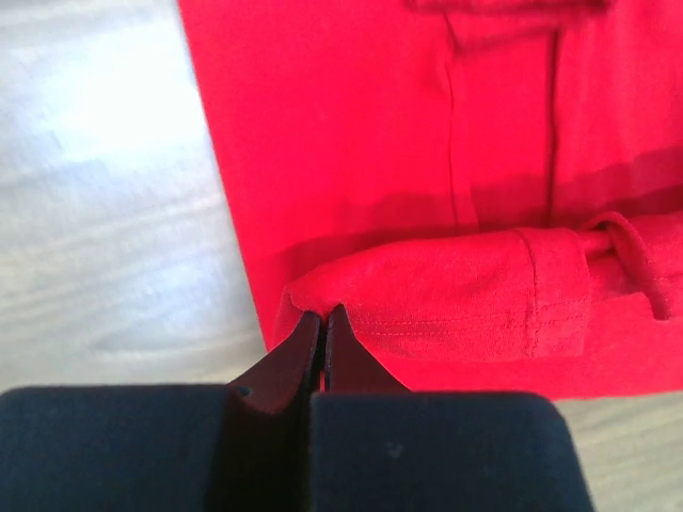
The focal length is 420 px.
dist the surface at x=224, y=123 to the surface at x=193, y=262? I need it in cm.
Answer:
6.3
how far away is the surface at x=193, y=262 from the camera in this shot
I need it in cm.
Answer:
18.7
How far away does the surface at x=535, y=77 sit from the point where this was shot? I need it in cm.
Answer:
17.5
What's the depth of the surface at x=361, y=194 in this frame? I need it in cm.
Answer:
18.3
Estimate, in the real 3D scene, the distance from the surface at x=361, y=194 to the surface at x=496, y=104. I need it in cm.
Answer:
6.9
